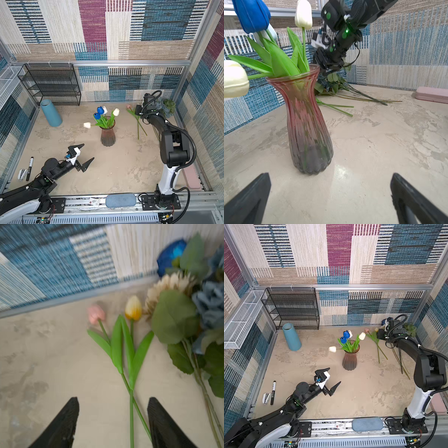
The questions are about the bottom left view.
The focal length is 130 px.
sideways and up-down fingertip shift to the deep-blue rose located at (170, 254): Right: 4.3 inches; up: 4.2 inches
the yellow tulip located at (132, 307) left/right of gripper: Right
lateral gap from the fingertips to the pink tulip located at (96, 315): Left: 1.3 inches
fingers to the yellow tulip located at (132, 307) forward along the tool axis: 6.4 inches
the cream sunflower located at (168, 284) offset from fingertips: Right: 3.3 inches; up: 2.6 inches; forward: 5.2 inches
